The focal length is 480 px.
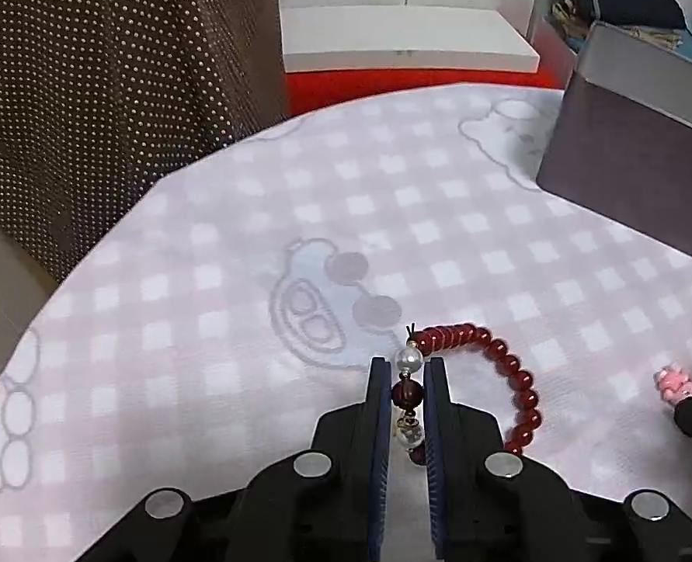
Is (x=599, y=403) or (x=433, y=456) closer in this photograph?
(x=433, y=456)

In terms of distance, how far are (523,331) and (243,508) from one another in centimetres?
14.0

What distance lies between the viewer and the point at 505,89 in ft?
0.943

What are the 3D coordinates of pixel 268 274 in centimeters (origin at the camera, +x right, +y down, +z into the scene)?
(-3.2, -0.3, 19.7)

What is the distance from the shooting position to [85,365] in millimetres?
170

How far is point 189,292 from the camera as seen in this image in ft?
0.628

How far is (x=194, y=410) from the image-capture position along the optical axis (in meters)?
0.161

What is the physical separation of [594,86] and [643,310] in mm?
103

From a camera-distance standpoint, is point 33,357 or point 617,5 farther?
point 617,5

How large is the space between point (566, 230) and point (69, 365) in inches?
9.13

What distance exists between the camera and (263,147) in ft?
0.805

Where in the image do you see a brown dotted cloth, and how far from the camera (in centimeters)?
[95,9], 40.2 centimeters

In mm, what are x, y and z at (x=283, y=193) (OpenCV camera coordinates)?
(-31, -41, 225)

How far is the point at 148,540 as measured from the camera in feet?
0.208

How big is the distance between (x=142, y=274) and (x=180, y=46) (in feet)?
1.205

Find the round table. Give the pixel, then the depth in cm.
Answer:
(220,250), 20.5 cm

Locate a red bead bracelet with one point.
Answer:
(503, 367)

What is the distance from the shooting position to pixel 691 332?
6.88 inches

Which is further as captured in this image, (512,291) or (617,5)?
(617,5)

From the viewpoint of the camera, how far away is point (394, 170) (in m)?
0.235
